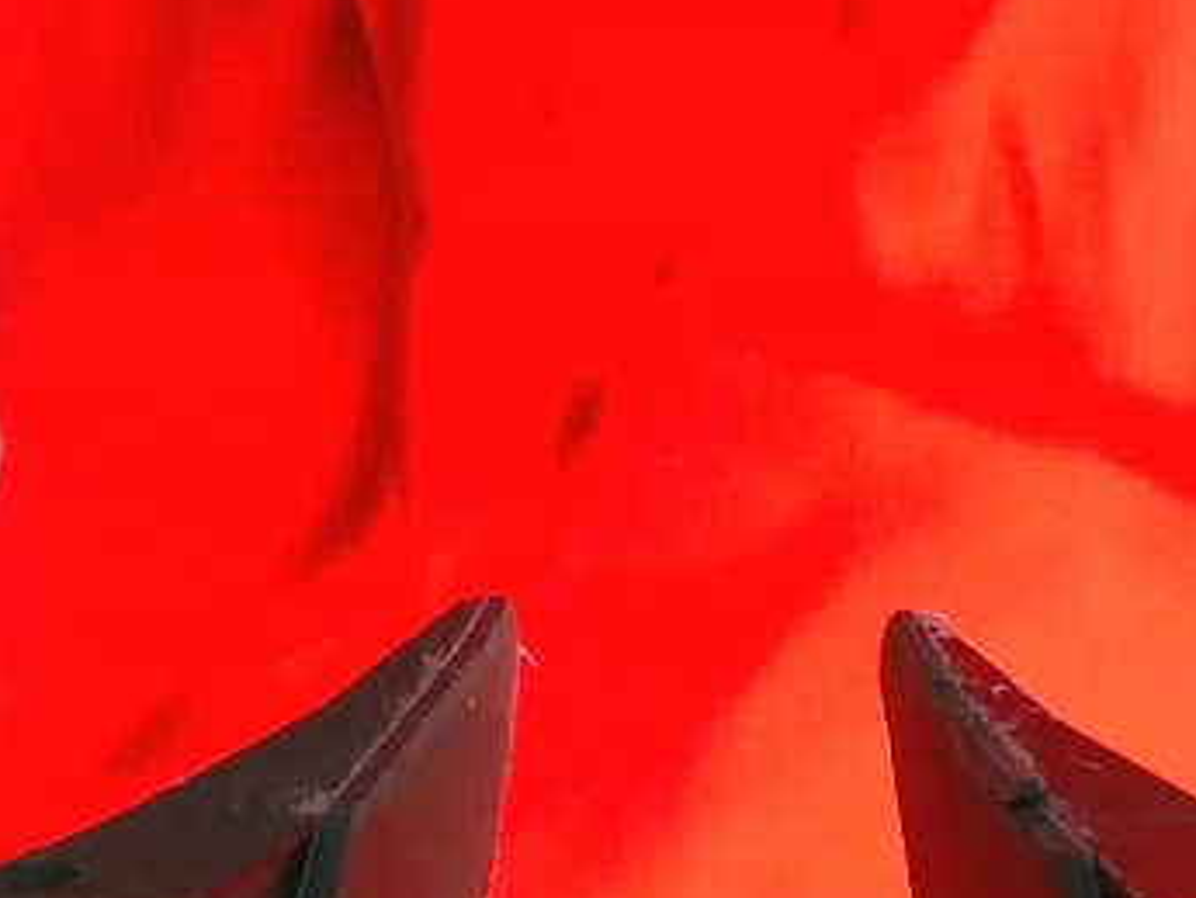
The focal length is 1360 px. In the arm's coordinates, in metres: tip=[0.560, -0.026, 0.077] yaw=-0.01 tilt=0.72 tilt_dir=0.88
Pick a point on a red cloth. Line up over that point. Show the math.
Red cloth: pixel (598, 123)
Going straight down, the gripper lands at: (507, 471)
Error right in the image: about 0.012 m
Error up in the image: about 0.050 m
Image right, in the arm's axes = (cos(yaw), sin(yaw)) = (cos(-0.01), sin(-0.01)) = (1.000, -0.010)
Image up, in the arm's axes = (-sin(yaw), cos(yaw)) = (0.010, 1.000)
Move = error right * image right + error up * image up = 0.012 * (1.000, -0.010) + 0.050 * (0.010, 1.000) = (0.013, 0.050) m
Target = tip + move = (0.560, -0.026) + (0.013, 0.050) = (0.573, 0.024) m
Distance to move = sqrt(0.013^2 + 0.050^2) = 0.052 m
Already lined up (within 0.02 m)? 0.052 >= 0.02, so no
